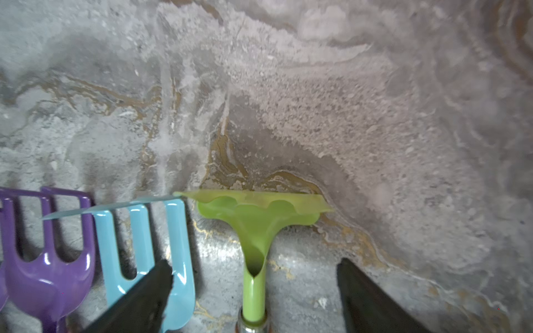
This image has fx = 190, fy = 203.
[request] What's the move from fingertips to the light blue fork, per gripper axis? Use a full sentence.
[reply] The arm brings its fingertips to the light blue fork by translating the gripper 5.3 cm to the left, 5.2 cm down and 1.2 cm forward.
